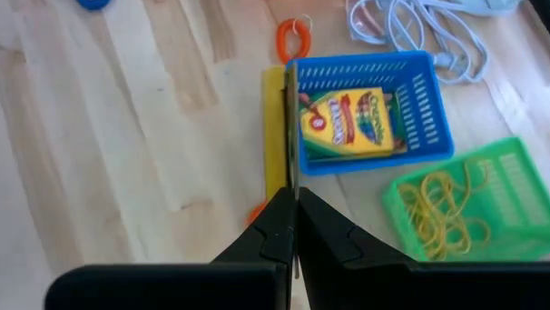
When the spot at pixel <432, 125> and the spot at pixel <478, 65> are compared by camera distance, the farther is the spot at pixel <478, 65>.
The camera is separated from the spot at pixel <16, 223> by 11.1in.
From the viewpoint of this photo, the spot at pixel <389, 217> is 12.8in away.
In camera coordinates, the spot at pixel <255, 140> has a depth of 12.8in.
